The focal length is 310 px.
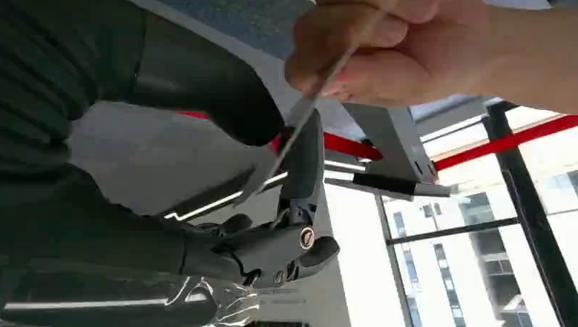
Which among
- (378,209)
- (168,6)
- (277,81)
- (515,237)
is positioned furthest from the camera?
(378,209)

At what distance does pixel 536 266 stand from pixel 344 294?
1544 mm

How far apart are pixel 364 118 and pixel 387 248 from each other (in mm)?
2539

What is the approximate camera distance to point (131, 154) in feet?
9.187

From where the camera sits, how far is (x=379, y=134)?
1067mm

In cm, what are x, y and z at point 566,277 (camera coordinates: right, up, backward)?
(206.8, -85.4, -232.5)

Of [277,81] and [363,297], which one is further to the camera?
[363,297]

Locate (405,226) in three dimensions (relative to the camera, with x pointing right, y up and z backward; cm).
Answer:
(121.6, -66.4, -326.6)

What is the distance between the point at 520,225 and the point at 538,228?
0.129m

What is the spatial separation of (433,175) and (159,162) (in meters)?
2.665

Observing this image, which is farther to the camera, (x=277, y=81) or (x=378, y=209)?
(x=378, y=209)

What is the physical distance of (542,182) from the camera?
253.5 cm

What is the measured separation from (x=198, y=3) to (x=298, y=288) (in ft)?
7.794

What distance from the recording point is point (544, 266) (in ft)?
7.912

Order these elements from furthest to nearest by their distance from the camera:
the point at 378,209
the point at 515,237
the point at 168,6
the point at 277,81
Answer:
1. the point at 378,209
2. the point at 515,237
3. the point at 277,81
4. the point at 168,6

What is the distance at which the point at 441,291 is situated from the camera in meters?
2.888

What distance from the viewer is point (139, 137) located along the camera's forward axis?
2.504 m

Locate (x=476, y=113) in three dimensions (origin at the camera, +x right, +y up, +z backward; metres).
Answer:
(1.737, 0.468, -2.887)

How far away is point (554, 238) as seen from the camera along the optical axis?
95.00 inches

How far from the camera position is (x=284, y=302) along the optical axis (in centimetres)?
286.4

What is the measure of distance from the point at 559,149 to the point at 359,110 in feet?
7.733

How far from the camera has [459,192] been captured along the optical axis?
2961mm

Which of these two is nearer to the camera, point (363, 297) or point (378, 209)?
point (363, 297)
